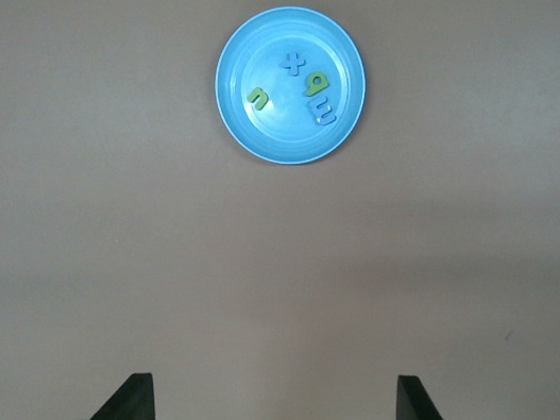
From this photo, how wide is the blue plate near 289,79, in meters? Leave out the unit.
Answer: 0.198
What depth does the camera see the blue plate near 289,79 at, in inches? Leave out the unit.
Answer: 22.1
